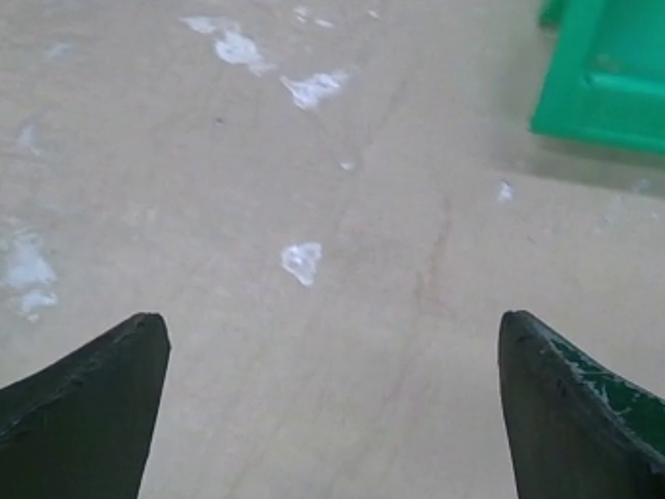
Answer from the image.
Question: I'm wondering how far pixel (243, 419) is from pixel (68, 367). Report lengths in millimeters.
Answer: About 190 millimeters

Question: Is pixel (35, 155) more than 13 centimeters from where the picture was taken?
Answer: Yes

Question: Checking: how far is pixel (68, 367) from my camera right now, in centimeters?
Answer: About 11 centimeters

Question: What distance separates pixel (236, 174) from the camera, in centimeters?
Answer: About 30 centimeters

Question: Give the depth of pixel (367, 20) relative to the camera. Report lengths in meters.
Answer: About 0.30 meters

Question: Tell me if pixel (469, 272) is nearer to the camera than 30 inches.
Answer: Yes

